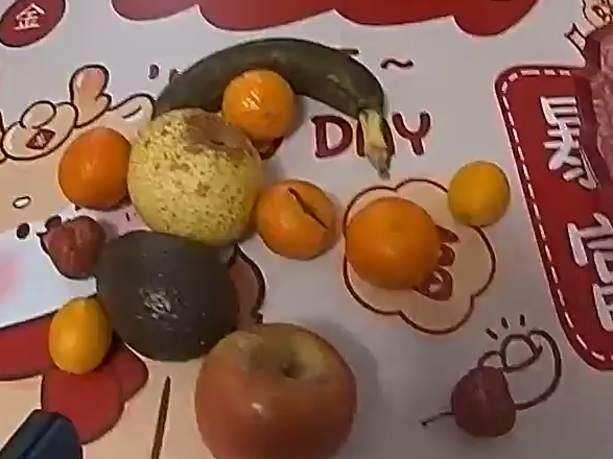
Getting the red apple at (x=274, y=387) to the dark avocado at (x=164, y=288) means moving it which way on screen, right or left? Left.
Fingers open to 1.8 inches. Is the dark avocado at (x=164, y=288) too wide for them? Yes.
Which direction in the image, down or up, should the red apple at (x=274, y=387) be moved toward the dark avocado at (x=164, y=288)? Up.
